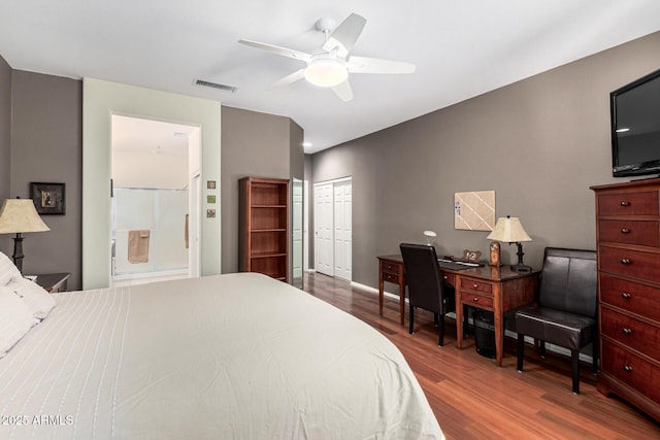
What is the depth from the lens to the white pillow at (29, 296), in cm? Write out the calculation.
Edges: (14, 279), (47, 315)
Real span parallel to the image plane ~ 26.8 cm
Span in pixels = sqrt((47 - 14)**2 + (315 - 279)**2) = 49 px
Focal length ~ 310 px
Depth = focal length * real span / span in pixels = 310 * 26.8 / 49 = 169.6 cm
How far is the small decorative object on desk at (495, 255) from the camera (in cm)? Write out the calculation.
Edges: (495, 241), (496, 267)
Real span parallel to the image plane ~ 26.9 cm
Span in pixels = sqrt((496 - 495)**2 + (267 - 241)**2) = 26 px
Depth = focal length * real span / span in pixels = 310 * 26.9 / 26 = 320.7 cm
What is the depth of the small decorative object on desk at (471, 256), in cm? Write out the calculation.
Edges: (462, 256), (481, 256)
Real span parallel to the image plane ~ 21.4 cm
Span in pixels = 481 - 462 = 19 px
Depth = focal length * real span / span in pixels = 310 * 21.4 / 19 = 349.2 cm
